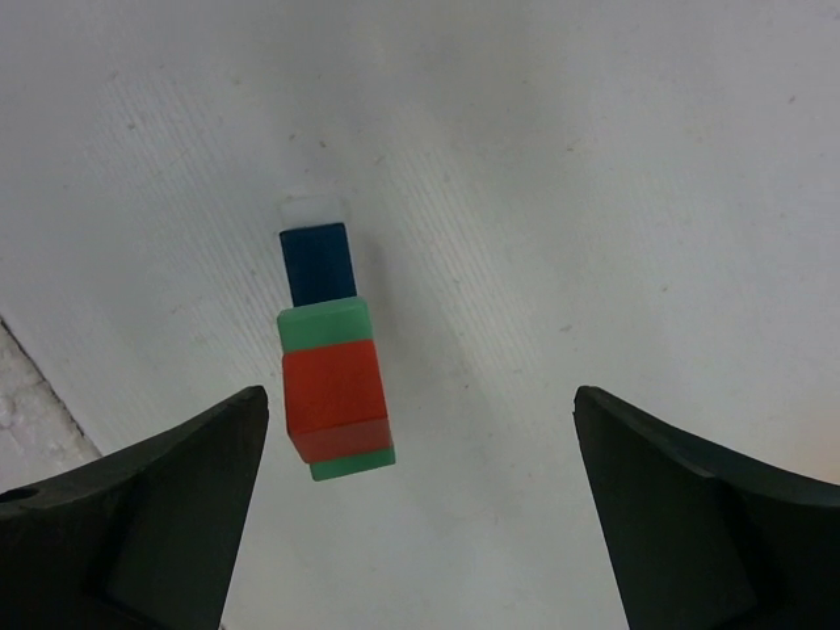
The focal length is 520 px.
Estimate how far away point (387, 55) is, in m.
0.255
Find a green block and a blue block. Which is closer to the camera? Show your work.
Green block: at (331, 322), depth ≈ 16.6 cm
Blue block: at (316, 252), depth ≈ 23.0 cm
Compare the depths: 16.6 < 23.0
Answer: green block
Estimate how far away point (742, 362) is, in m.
0.318
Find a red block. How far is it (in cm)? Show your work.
Position in the image: (336, 412)
Opposite edges: (324, 346), (343, 456)
Apparent span = sqrt((343 - 324)^2 + (456 - 346)^2) = 112 px
Actual span ≈ 3.7 cm
Distance = focal length * actual span / apparent span = 520 * 3.7 / 112 = 17.2 cm
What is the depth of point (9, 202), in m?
0.246
